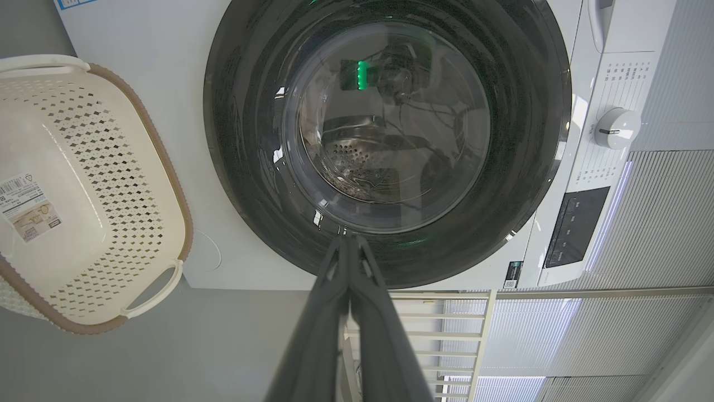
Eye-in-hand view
gripper opening for the white knob - 1.9 in.
